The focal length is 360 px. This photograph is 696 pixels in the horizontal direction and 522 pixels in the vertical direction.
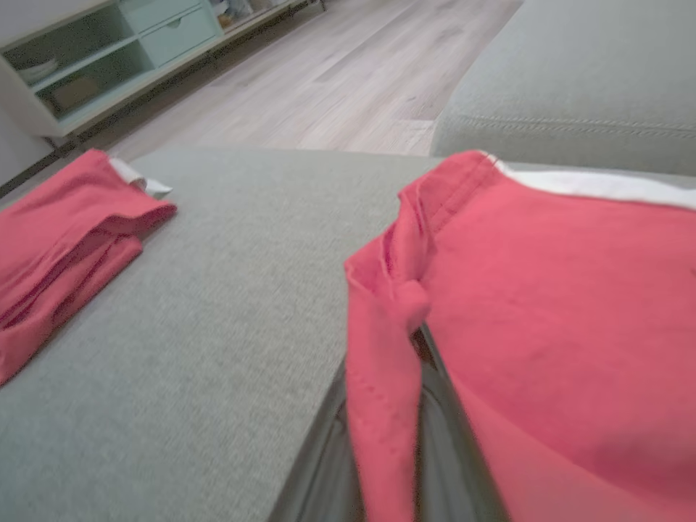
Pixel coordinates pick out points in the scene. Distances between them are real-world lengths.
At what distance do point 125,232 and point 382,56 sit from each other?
1.676 meters

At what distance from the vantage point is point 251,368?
0.188 m

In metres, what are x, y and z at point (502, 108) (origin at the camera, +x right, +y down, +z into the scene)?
(0.174, -0.173, 0.400)

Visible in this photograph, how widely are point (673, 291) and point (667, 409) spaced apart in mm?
60

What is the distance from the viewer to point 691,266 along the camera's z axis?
14.8cm

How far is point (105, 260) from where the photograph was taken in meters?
0.293

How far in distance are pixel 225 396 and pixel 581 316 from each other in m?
0.173

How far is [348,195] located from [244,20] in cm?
249.6

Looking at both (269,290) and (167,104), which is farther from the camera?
(167,104)

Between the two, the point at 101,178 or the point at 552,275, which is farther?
the point at 101,178

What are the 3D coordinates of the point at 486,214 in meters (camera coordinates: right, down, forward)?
(0.082, -0.028, 0.207)

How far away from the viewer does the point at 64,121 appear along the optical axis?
1.723 metres

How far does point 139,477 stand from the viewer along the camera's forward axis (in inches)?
6.57

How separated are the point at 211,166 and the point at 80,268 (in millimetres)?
176

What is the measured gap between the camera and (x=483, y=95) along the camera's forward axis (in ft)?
1.390

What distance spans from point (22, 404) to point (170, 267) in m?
0.121

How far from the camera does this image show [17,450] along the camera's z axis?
0.677 feet

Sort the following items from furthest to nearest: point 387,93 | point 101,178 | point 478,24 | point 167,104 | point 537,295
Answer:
point 167,104 > point 478,24 > point 387,93 > point 101,178 > point 537,295

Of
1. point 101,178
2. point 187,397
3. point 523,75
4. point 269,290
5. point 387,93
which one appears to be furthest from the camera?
point 387,93

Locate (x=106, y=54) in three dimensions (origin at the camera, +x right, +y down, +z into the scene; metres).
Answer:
(-1.091, -0.935, 1.776)

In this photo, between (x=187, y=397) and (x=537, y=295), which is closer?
(x=537, y=295)

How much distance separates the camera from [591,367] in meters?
0.128

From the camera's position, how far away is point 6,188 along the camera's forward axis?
5.803 feet
